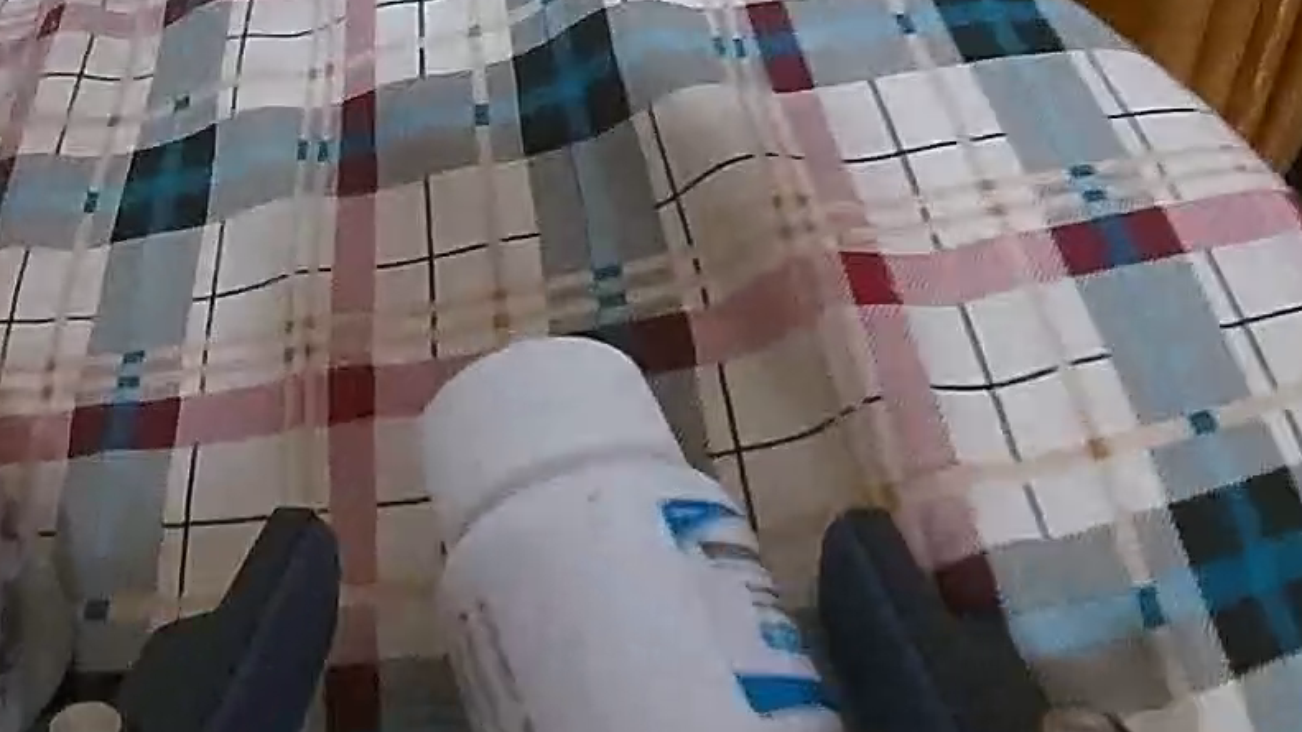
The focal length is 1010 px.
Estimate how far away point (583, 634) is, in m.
0.09
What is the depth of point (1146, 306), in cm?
12.8
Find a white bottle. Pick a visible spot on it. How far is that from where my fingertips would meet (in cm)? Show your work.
Where the fingertips would meet: at (581, 544), depth ≈ 12.9 cm
White bottle: at (647, 703), depth ≈ 8.3 cm
Forward = object depth - fingertip depth = 8.3 - 12.9 = -4.6 cm
Right of the fingertips ≈ 0.5 cm
Down from the fingertips ≈ 0.2 cm
Straight-line distance = √(forward² + right² + down²) = √((-4.6)² + 0.5² + 0.2²) = 4.6 cm
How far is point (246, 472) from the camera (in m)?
0.14
